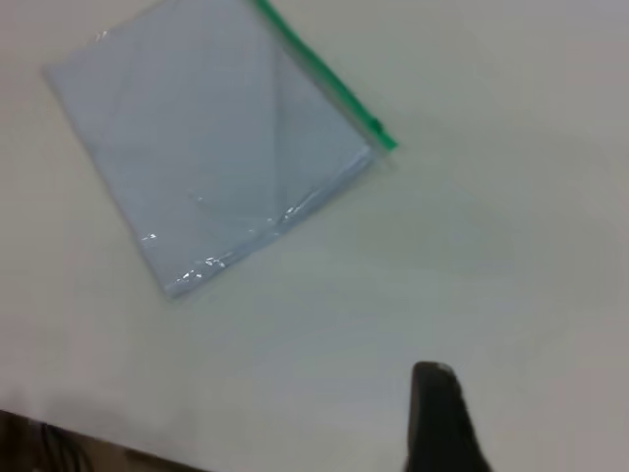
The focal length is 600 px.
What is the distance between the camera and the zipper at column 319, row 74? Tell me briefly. 58.0 centimetres from the camera.
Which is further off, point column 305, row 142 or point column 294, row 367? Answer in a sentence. I think point column 305, row 142.
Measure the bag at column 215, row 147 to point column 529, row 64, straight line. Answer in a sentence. The distance is about 30.0 centimetres.
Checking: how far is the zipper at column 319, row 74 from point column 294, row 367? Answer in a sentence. They're about 28.4 centimetres apart.
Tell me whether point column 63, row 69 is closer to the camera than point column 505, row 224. No
